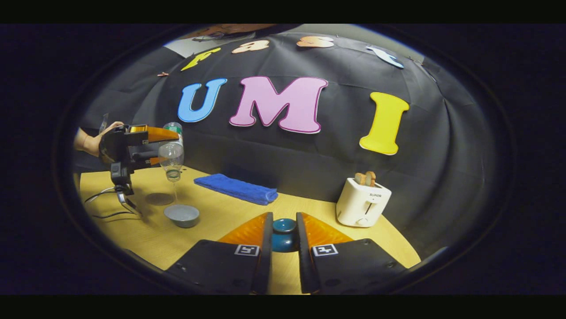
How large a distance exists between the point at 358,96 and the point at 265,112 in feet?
1.280

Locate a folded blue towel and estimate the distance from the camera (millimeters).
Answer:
[237, 188], 543 millimeters

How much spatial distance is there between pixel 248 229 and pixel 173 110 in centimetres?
101.0

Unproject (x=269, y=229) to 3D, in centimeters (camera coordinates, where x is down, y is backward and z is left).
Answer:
(6.3, -10.6, 1.2)

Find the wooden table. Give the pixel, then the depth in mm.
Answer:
(220, 230), 277 mm

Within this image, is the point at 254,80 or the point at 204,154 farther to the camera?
the point at 204,154

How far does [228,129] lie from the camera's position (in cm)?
59.6

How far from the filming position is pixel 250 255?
0.203 feet

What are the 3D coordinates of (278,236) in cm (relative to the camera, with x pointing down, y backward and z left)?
(7.4, -11.1, 0.5)

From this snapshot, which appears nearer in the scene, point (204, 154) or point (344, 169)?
point (344, 169)

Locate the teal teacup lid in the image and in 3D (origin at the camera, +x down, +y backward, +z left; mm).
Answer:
(284, 239), at (76, -109, -1)

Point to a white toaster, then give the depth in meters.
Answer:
(362,202), 0.328 meters

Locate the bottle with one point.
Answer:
(171, 155)

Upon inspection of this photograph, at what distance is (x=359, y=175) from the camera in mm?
421

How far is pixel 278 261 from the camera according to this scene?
0.666 ft

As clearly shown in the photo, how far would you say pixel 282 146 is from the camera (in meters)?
0.559

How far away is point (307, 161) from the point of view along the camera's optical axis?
0.551 m

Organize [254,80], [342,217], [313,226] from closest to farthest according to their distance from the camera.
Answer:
[313,226] → [342,217] → [254,80]

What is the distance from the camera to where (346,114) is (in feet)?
1.561

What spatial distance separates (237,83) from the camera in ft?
1.831

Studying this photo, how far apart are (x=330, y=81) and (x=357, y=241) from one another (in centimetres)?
61.3

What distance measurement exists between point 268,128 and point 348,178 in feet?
1.264
